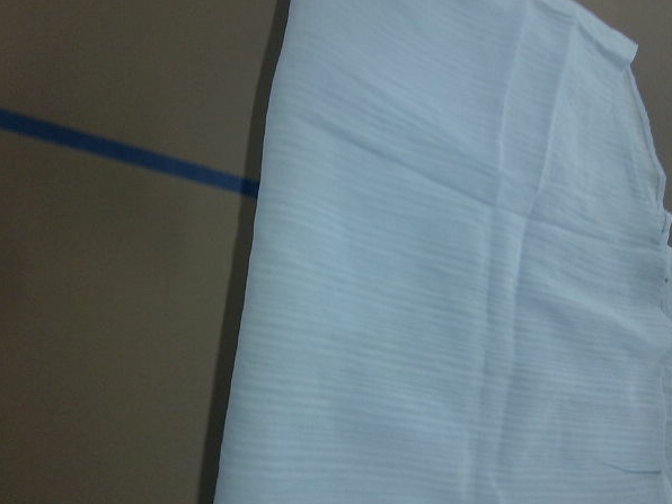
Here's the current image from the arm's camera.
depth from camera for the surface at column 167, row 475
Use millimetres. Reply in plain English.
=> The camera is separated from the surface at column 167, row 475 by 239 millimetres.
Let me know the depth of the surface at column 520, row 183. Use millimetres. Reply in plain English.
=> From the lens, the surface at column 520, row 183 is about 322 millimetres away.
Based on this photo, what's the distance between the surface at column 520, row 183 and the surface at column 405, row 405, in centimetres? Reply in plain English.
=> The surface at column 520, row 183 and the surface at column 405, row 405 are 15.1 centimetres apart.
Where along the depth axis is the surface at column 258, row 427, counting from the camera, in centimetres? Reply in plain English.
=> The surface at column 258, row 427 has a depth from the camera of 24.4 centimetres.
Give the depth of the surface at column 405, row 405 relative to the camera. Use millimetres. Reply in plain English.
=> The surface at column 405, row 405 has a depth from the camera of 278 millimetres.
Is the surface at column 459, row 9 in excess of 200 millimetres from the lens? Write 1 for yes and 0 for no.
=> 1
